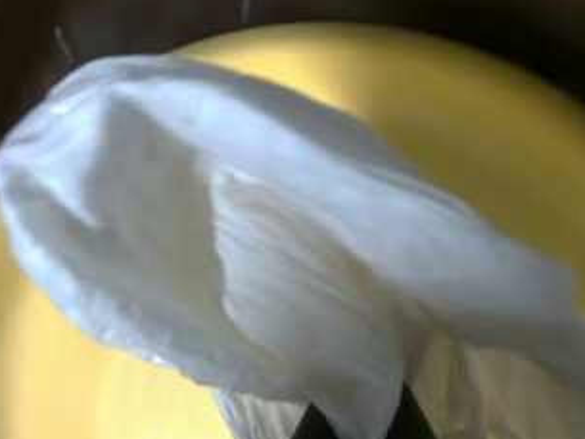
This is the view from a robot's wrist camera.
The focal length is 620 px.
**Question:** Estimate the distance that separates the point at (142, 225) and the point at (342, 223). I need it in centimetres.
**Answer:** 3.6 cm.

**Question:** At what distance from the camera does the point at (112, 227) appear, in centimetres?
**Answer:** 11.6 cm.

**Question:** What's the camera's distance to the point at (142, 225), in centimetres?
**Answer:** 11.6 cm.

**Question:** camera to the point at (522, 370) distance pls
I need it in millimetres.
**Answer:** 120 mm.

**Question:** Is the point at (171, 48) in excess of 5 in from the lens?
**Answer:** Yes.

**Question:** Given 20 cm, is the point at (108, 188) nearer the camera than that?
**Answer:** Yes.

